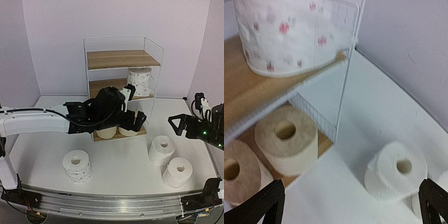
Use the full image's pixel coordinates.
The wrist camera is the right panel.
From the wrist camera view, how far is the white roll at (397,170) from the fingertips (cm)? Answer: 20.8
